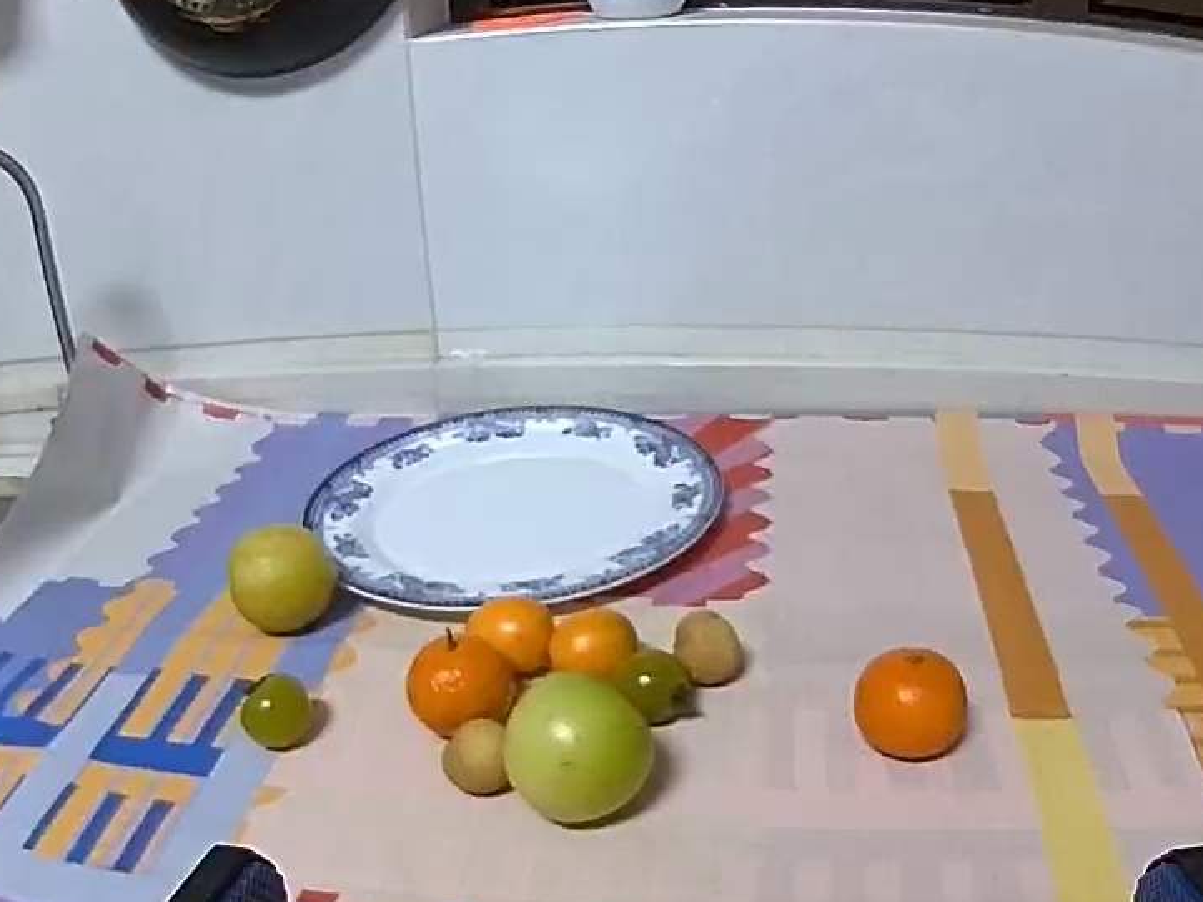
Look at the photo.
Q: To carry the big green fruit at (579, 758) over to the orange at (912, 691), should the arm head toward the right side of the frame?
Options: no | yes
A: yes
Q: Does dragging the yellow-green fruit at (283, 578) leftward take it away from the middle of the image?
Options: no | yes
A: yes
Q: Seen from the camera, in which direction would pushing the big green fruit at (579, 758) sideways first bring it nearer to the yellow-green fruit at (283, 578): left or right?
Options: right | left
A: left
